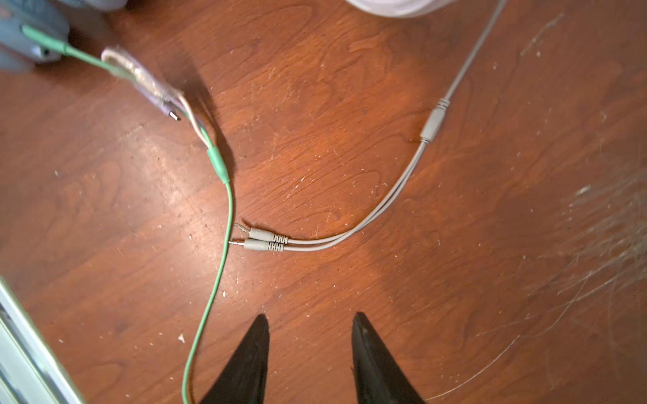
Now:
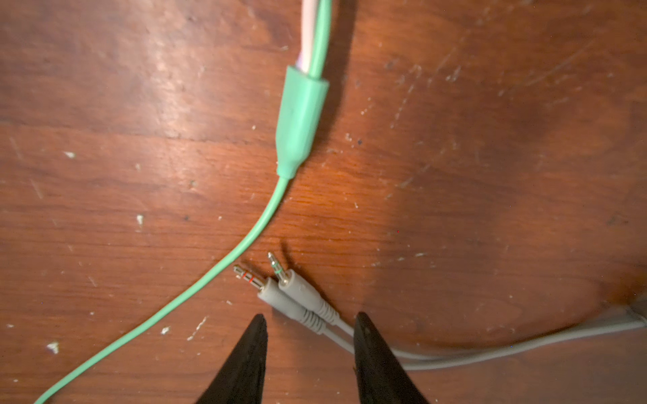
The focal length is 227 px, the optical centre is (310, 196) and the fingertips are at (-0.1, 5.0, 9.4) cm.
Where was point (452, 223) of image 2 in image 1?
[302, 158]
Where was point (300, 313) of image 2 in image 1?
[266, 245]
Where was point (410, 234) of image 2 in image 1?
[291, 174]
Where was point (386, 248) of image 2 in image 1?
[287, 186]
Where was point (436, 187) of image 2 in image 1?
[283, 150]
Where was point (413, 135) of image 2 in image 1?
[261, 141]
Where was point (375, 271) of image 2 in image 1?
[291, 199]
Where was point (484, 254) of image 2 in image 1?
[328, 160]
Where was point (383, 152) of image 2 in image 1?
[255, 153]
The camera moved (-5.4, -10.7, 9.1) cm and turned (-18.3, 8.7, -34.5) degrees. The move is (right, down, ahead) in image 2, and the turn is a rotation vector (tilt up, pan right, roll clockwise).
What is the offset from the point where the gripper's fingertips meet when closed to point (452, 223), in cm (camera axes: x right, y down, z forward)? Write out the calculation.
In image 1: (302, 158)
Lens distortion: small
Without the rotation = (302, 158) rotated by (18.3, -8.7, 34.5) degrees = (315, 72)
Parallax in y = 72 - 223 = -151 px
Pixels from centre = 72 - 196 = -124 px
Depth = (focal length * move down - pixels from centre * move ahead) / parallax = (227 * (-10.7) - (-124) * 9.1) / (-151) = (-2428.9 - (-1128.4)) / (-151) = -1300.5 / (-151) = 8.6 cm
Right of the camera = (x - centre x) * depth / focal length = (452 - 310) * 8.6 / 227 = 5.4 cm
Down from the camera = (y - centre y) * depth / focal length = (223 - 196) * 8.6 / 227 = 1.0 cm
From the fingertips = (right, down, depth) - fingertips = (5.4, 1.0, 8.6) - (-0.1, 5.0, 9.4) = (5.5, -4.0, -0.8) cm
Would the fingertips close on that exact spot? no
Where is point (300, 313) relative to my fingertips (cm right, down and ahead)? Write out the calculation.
In image 1: (266, 245)
Lens distortion: small
Without the rotation = (266, 245) rotated by (18.3, -8.7, 34.5) degrees = (231, 131)
Parallax in y = 131 - 313 = -182 px
Pixels from centre = 131 - 196 = -65 px
Depth = (focal length * move down - pixels from centre * move ahead) / parallax = (227 * (-10.7) - (-65) * 9.1) / (-182) = (-2428.9 - (-591.5)) / (-182) = -1837.4 / (-182) = 10.1 cm
Right of the camera ~ -0.4 cm
Down from the camera ~ 4.9 cm
From the fingertips = (right, down, depth) - fingertips = (-0.4, 4.9, 10.1) - (-0.1, 5.0, 9.4) = (-0.3, -0.1, 0.7) cm
Would the fingertips close on that exact spot? maybe
